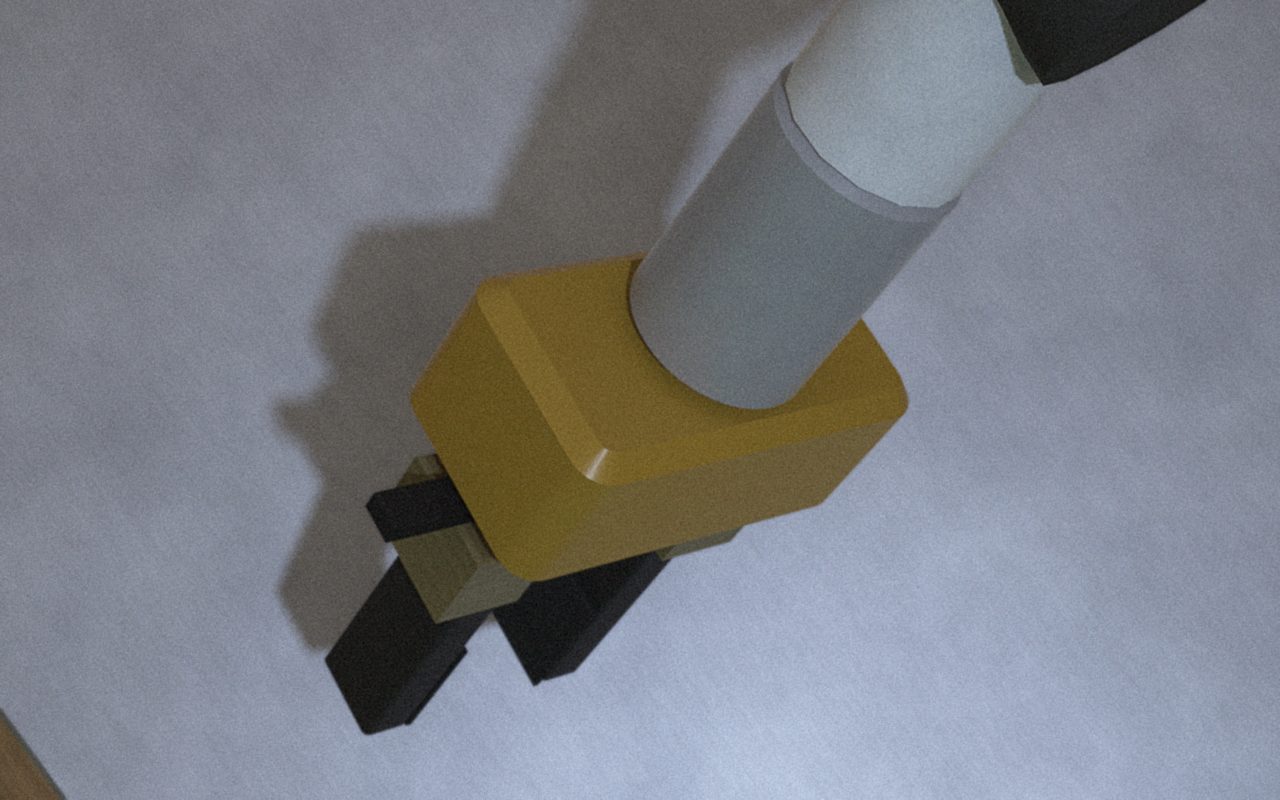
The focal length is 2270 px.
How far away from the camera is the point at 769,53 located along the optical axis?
72.2 cm

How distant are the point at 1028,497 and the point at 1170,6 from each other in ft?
1.068

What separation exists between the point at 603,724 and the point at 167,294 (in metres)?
0.188

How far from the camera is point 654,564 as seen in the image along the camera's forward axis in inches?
21.97

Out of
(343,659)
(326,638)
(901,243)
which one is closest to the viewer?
(901,243)

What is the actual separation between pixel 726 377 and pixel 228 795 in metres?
0.284

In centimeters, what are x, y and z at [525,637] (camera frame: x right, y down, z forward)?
(-3.0, 6.2, 59.0)

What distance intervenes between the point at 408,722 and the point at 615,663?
139 mm

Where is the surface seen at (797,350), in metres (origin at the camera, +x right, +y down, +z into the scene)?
(0.032, -0.010, 0.462)

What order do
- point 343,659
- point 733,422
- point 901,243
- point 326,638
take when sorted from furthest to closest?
point 326,638 → point 343,659 → point 733,422 → point 901,243

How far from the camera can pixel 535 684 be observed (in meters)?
0.590

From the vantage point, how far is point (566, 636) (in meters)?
0.576

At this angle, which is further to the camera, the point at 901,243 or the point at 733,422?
the point at 733,422

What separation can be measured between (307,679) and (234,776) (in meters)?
0.036

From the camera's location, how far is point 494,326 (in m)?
0.465

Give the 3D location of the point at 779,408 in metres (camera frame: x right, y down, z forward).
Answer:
(0.030, 0.002, 0.485)

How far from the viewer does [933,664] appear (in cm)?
69.8

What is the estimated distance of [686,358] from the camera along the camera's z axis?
46.7cm

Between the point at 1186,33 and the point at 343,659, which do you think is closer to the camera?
the point at 343,659

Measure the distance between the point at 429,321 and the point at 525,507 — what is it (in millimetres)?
245

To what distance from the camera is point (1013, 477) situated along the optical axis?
707mm

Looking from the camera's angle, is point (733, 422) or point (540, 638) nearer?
point (733, 422)

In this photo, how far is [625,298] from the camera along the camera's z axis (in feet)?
1.584
